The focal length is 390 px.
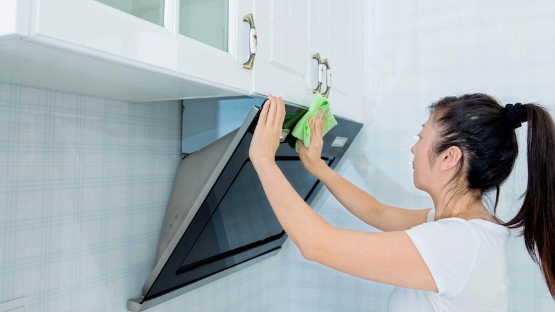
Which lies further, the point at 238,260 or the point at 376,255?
the point at 238,260

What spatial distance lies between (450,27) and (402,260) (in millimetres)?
1054

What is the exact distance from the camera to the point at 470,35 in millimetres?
1433

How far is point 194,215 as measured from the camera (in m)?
0.94

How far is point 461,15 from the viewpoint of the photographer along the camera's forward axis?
4.75 ft

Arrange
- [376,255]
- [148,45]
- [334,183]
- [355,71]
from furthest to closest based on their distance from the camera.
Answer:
[355,71] → [334,183] → [376,255] → [148,45]

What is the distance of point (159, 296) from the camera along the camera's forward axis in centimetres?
105

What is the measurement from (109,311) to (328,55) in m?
0.95

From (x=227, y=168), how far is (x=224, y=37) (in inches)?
11.6

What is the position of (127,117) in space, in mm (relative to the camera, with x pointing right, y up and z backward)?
(-388, 100, -1018)

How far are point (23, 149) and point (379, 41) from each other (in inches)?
50.8

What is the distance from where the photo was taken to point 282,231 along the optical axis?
5.20 feet

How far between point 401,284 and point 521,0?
1152 millimetres

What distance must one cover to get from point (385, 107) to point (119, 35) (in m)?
1.20

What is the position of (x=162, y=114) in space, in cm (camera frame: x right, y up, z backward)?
(-33, 12, -111)

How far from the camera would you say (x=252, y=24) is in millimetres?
829

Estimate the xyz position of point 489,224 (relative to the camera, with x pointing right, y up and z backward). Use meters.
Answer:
(0.46, -0.15, -0.86)

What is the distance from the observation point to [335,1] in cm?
132

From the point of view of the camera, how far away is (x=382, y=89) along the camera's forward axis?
1.57 metres

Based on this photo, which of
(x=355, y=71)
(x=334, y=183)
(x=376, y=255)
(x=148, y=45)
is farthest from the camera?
(x=355, y=71)

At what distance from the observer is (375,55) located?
5.19 feet

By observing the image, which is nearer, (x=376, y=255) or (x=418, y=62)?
(x=376, y=255)

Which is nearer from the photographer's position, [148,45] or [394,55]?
[148,45]
